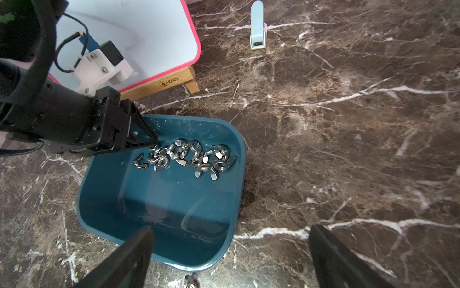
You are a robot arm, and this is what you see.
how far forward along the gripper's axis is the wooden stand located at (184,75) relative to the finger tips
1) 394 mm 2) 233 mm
2

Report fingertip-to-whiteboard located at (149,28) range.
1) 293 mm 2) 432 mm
1

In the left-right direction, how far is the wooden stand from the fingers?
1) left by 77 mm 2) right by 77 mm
1

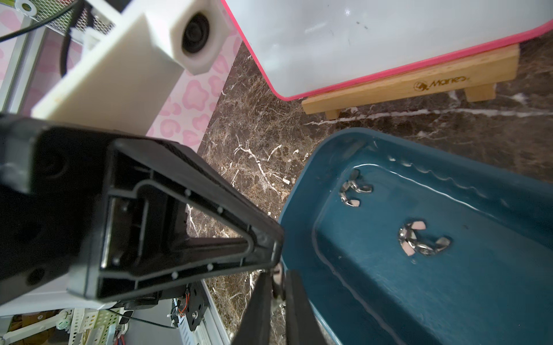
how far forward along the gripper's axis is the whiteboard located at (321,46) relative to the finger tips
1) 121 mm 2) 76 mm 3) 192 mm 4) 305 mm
3

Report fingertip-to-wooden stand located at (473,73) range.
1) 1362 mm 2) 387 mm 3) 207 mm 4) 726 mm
3

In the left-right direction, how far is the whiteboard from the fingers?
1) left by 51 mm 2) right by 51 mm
2

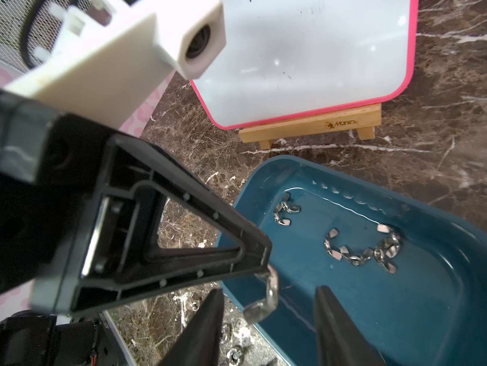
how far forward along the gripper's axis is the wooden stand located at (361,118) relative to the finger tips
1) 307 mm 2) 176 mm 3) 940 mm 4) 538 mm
2

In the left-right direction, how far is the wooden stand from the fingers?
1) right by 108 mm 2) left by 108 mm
1

